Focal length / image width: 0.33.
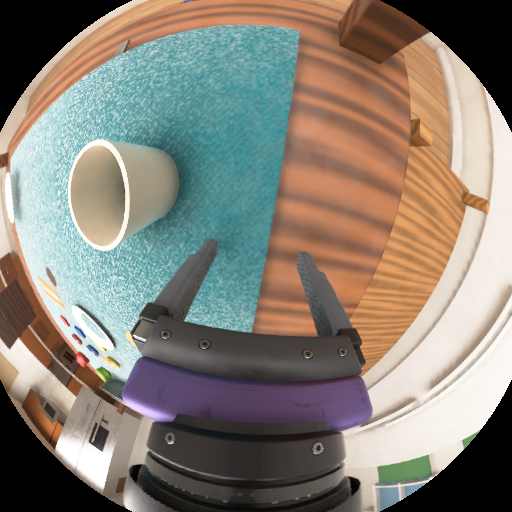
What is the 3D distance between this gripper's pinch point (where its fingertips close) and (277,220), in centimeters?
4.3

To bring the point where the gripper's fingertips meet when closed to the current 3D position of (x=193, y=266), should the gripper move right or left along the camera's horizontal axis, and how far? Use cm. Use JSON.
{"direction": "left", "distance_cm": 4.5}

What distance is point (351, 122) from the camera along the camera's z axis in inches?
4.92

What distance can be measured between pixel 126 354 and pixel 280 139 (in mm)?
624

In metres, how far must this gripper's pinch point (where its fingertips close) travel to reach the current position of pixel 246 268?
0.04

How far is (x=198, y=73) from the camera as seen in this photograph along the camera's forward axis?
9.8 cm

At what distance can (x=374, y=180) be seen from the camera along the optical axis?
0.15 m

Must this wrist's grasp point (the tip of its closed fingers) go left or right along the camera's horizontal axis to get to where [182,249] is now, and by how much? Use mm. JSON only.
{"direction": "left", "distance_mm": 89}

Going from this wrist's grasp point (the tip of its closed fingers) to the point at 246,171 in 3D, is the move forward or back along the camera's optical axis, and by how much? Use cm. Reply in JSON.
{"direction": "back", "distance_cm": 1.8}

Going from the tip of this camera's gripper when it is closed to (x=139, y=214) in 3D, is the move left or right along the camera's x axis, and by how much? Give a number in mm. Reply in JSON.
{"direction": "left", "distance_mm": 88}

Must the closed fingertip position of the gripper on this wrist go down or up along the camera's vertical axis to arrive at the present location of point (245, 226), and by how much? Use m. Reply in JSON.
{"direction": "up", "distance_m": 0.027}

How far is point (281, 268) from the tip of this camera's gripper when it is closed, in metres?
0.05

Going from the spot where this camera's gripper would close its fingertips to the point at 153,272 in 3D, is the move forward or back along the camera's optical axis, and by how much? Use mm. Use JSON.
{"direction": "forward", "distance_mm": 38}

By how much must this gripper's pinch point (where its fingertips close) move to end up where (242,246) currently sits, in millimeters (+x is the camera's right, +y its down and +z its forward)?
(-17, -7, 17)

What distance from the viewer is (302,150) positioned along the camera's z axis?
14.6cm

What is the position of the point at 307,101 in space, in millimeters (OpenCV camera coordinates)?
(53, -159, 120)

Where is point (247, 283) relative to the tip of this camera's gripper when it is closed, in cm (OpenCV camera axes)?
(-1.2, 3.7, 3.8)

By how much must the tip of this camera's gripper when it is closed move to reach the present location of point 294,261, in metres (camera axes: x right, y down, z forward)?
(0.044, 0.010, 0.034)

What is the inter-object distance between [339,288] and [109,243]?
0.887ft

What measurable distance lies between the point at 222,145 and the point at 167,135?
64 millimetres
